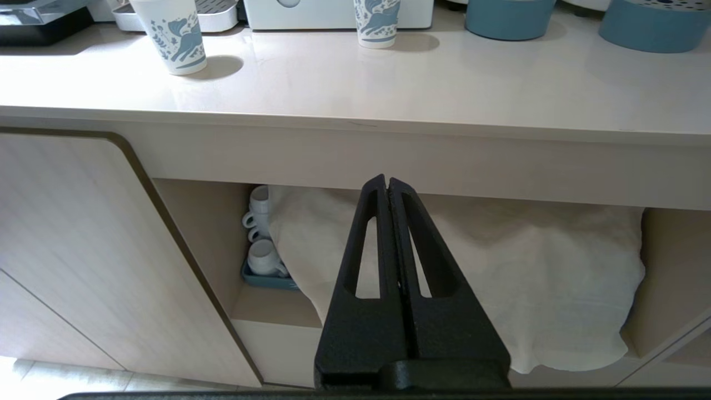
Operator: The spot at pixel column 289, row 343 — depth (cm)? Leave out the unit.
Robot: 79.0
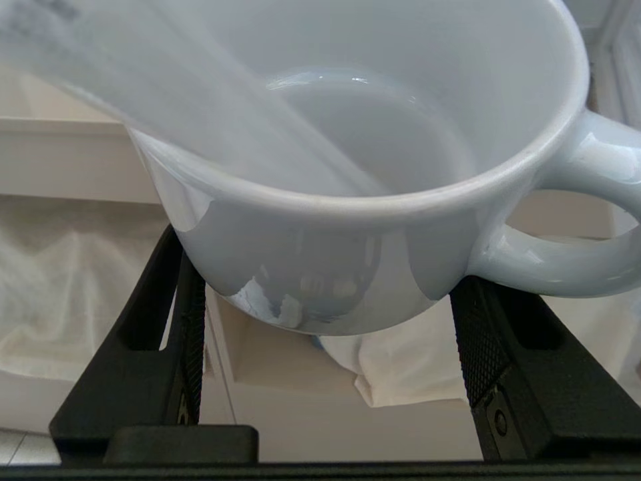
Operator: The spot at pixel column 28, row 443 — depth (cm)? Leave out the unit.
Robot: 102.3
